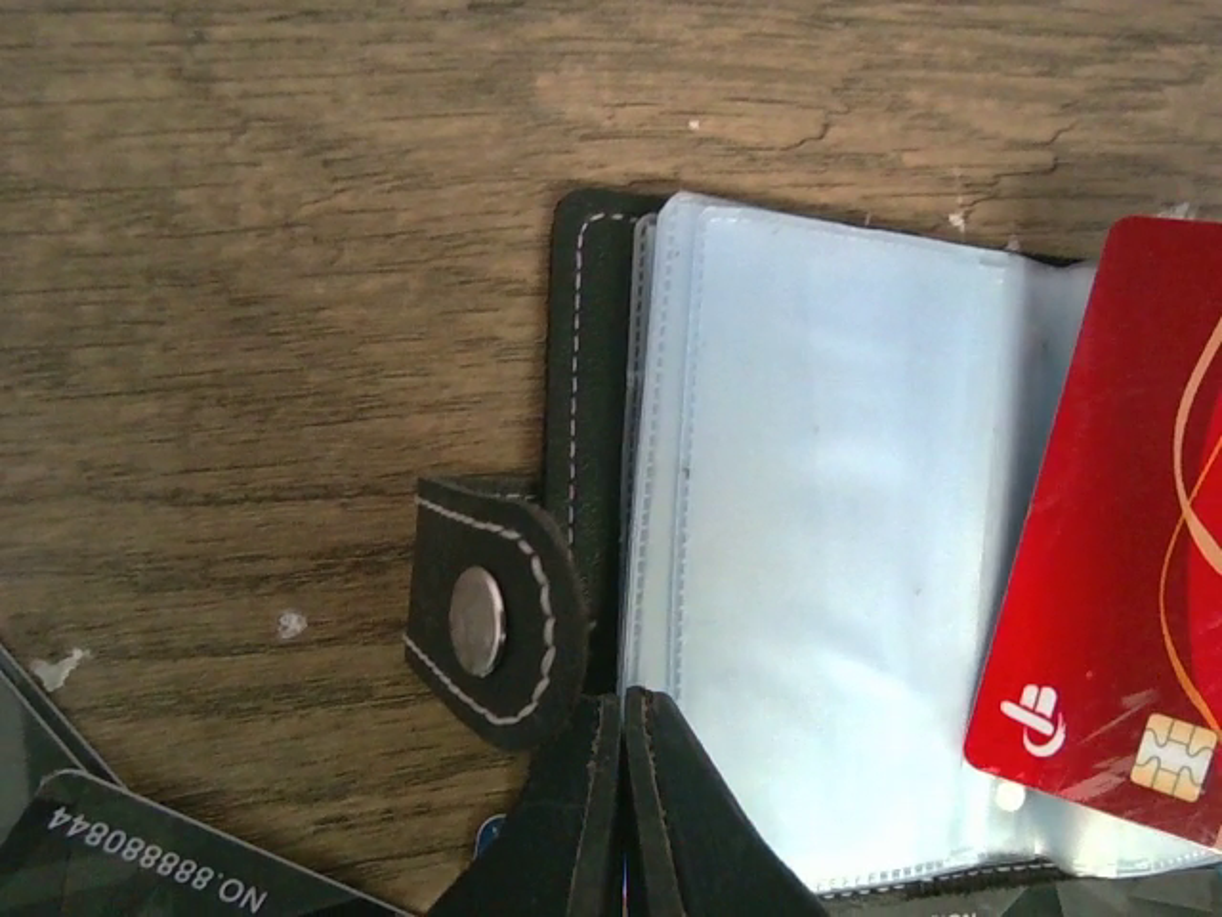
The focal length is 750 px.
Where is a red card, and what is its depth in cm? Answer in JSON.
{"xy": [1108, 535], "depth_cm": 10.9}
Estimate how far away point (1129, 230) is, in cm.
10.6
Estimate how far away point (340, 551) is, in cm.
10.0
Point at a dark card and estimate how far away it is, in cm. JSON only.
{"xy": [115, 860], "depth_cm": 9.1}
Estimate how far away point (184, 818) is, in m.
0.09
